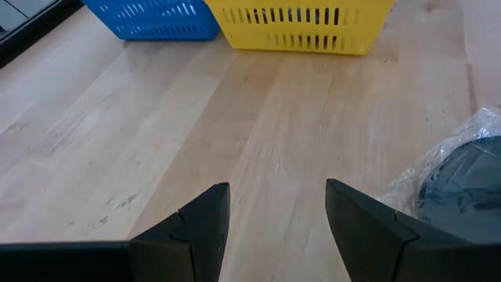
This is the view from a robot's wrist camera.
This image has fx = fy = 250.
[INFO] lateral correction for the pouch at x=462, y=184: Right 10 centimetres.
